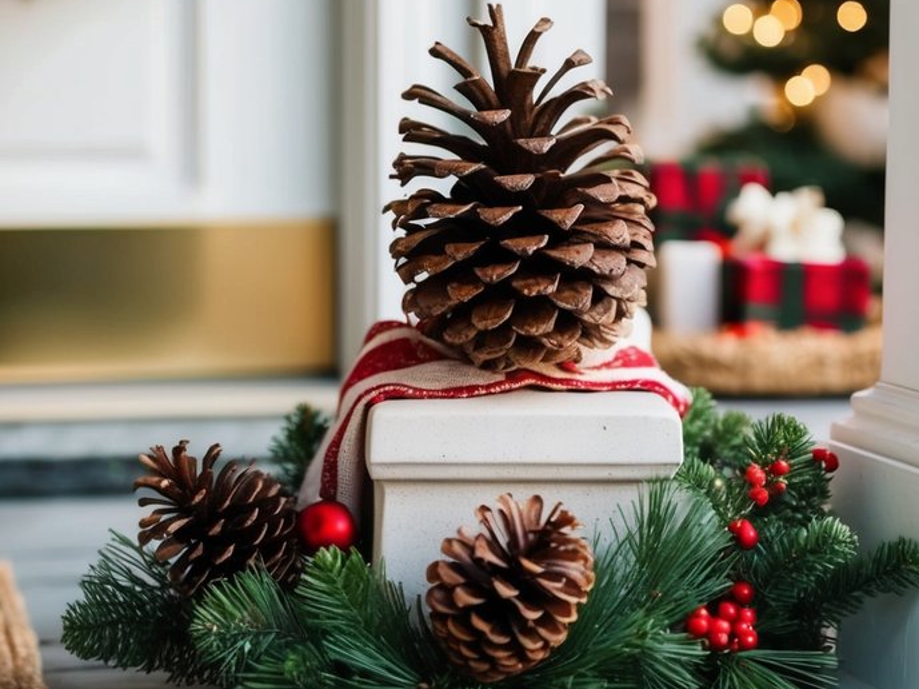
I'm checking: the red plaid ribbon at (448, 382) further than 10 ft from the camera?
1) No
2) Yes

1

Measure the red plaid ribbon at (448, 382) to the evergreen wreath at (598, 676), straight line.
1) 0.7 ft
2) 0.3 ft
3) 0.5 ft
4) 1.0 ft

1

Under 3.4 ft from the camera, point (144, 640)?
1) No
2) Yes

1

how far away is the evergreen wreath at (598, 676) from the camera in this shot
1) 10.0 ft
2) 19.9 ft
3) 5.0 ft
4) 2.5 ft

3

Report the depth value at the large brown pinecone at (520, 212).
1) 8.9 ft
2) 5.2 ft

2

